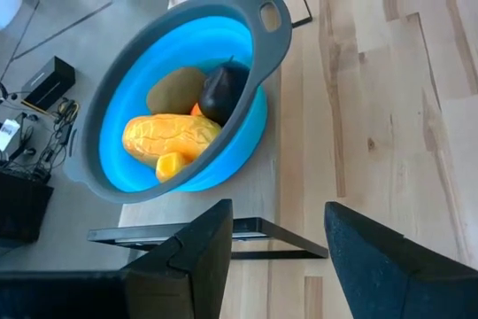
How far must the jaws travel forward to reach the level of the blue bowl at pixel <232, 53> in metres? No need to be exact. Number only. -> 0.20
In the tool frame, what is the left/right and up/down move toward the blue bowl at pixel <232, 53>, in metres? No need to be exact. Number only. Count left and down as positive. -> +0.03, -0.06
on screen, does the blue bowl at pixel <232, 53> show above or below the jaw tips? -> above
